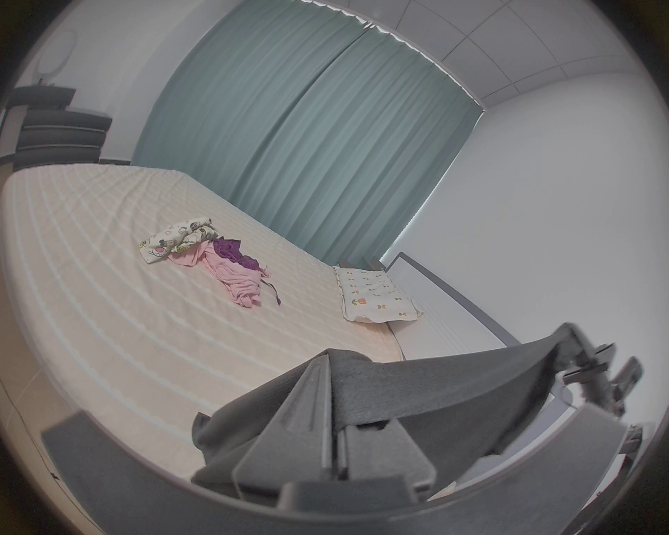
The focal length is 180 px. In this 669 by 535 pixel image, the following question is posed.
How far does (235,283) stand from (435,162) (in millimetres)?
2031

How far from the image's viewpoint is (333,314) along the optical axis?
87.6cm

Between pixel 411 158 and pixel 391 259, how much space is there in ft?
3.372

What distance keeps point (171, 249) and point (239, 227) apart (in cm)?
61.2

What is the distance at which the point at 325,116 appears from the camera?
1.387 m

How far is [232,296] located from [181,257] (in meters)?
0.228

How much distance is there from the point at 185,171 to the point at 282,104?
1.210 metres

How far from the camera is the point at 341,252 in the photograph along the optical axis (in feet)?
6.168

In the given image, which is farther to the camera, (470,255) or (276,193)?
(276,193)

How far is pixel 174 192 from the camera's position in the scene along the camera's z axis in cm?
82.2

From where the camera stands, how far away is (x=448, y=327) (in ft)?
2.432

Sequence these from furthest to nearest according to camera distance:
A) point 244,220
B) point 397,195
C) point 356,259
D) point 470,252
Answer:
1. point 356,259
2. point 397,195
3. point 244,220
4. point 470,252

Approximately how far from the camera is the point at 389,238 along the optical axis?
1842mm

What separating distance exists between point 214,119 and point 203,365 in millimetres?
2159

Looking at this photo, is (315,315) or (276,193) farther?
(276,193)

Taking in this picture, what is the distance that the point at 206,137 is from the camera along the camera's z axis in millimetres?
1348

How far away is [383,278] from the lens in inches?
54.20

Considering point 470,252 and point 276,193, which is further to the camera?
point 276,193

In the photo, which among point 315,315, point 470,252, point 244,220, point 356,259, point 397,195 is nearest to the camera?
point 315,315

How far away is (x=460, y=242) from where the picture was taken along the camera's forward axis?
97.9 cm

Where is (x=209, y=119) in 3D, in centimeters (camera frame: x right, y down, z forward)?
(-126.2, -149.4, 128.5)

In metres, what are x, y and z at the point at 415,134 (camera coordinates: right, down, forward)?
(0.803, -1.315, 1.465)

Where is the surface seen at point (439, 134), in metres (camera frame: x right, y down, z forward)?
(1.082, -1.368, 1.455)
